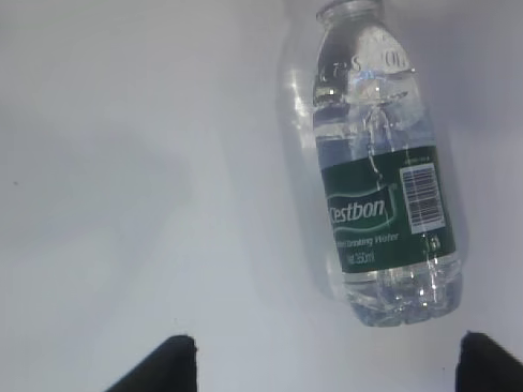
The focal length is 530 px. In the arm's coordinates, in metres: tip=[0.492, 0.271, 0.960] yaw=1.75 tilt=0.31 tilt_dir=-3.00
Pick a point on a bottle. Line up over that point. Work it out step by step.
Bottle: at (400, 264)
Spot straight below the gripper: (317, 268)
Gap right in the picture ≈ 0.040 m
Gap up in the picture ≈ 0.009 m
Picture right, in the arm's axes = (cos(yaw), sin(yaw)) = (cos(1.75), sin(1.75)) = (-0.178, 0.984)
Picture up, in the arm's axes = (-sin(yaw), cos(yaw)) = (-0.984, -0.178)
Move = gap right · picture right + gap up · picture up = 0.040 · (-0.178, 0.984) + 0.009 · (-0.984, -0.178) = (-0.016, 0.038) m
Goal = tip + move = (0.492, 0.271) + (-0.016, 0.038) = (0.476, 0.309) m
Length of the move = √((-0.016)² + 0.038²) = 0.041 m
Lined up before the move (within 0.02 m)? 0.041 ≥ 0.02, so no
